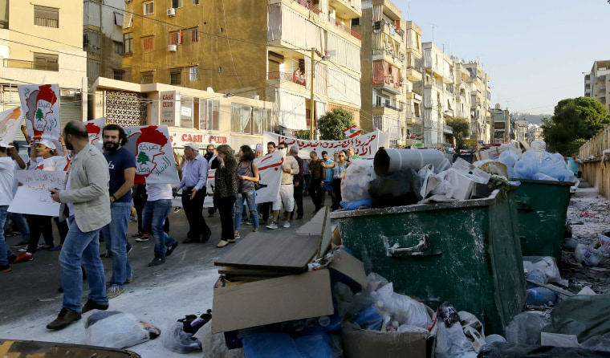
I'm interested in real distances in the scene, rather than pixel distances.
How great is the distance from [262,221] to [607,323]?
868 centimetres

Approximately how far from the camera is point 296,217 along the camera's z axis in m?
11.7

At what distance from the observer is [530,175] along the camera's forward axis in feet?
19.3

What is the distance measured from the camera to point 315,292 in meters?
2.63

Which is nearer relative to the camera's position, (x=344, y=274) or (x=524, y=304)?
(x=344, y=274)

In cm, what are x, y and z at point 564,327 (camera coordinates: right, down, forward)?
(161, 92, 286)

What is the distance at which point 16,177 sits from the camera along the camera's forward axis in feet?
21.3

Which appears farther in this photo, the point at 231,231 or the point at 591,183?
the point at 591,183

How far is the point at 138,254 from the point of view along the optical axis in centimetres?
716

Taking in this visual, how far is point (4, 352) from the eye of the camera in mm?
1911

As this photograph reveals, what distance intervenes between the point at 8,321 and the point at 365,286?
3.35 m

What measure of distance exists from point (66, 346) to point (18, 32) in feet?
93.7

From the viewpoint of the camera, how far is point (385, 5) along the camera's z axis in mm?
44031

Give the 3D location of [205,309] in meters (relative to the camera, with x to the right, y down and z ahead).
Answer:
(-0.92, 1.22, 4.32)

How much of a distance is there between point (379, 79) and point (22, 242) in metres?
38.0

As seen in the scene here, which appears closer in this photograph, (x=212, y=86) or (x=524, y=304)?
(x=524, y=304)

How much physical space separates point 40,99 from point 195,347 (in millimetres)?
6002

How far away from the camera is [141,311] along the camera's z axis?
14.2 feet

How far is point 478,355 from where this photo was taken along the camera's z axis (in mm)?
2459

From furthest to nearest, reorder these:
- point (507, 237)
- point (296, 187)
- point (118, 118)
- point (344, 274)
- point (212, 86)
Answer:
1. point (212, 86)
2. point (118, 118)
3. point (296, 187)
4. point (507, 237)
5. point (344, 274)

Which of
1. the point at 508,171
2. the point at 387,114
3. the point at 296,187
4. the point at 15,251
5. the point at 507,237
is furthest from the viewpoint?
the point at 387,114

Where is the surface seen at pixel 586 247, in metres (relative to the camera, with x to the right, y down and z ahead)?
(3.81, 0.93, 6.27)

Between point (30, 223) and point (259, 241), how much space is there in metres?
5.50
